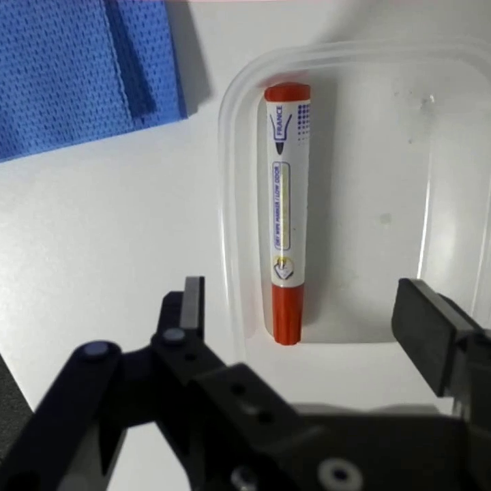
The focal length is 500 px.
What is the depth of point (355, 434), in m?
0.092
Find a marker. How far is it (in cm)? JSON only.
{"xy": [286, 96], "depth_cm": 22.0}
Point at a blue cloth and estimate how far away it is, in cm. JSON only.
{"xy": [38, 76], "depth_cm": 23.9}
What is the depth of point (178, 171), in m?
0.259
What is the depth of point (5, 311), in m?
0.298
